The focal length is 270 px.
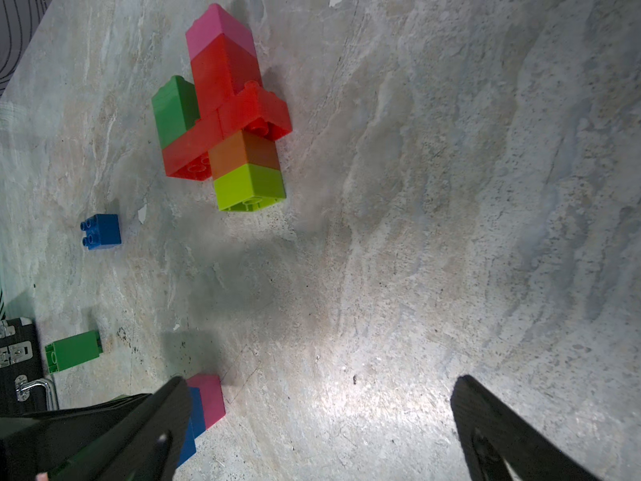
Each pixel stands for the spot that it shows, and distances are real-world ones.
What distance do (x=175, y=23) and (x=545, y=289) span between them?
1.076ft

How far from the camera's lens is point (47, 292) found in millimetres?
403

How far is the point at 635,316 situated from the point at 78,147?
511 millimetres

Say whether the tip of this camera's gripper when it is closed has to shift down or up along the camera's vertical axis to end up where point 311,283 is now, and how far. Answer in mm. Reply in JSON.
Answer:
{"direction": "up", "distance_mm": 23}

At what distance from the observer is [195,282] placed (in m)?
0.236

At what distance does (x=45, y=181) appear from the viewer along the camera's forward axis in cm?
39.3

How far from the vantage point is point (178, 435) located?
9.1 centimetres

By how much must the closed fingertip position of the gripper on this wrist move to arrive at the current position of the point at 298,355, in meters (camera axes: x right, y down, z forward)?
(-0.014, 0.025, 0.092)

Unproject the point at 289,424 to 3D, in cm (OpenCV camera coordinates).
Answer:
(-2.2, 12.3, 19.3)

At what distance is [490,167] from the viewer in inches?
5.16

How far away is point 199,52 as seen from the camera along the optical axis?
0.582 feet

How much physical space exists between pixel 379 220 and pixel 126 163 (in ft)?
0.925

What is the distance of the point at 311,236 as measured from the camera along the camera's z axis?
0.179 m

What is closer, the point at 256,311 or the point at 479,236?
the point at 479,236

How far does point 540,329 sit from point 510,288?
0.065ft

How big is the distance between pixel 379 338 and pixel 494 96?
0.131 metres

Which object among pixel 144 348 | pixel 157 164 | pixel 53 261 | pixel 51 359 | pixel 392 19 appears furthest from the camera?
pixel 53 261

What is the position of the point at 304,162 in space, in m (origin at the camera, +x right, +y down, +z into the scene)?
(-0.011, -0.048, 0.179)

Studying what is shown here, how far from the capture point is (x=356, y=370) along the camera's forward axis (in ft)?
0.550

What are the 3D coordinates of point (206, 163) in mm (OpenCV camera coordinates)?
(-82, -52, 193)

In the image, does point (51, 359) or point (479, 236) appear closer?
point (479, 236)

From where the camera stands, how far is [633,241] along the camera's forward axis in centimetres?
11.0

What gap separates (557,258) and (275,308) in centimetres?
16.1

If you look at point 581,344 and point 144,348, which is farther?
point 144,348

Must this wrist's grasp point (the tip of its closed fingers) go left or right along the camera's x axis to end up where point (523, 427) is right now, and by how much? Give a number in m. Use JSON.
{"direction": "right", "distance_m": 0.054}

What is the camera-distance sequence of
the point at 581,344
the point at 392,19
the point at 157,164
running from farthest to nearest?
the point at 157,164 > the point at 392,19 > the point at 581,344

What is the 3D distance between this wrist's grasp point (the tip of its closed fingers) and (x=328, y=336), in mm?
81
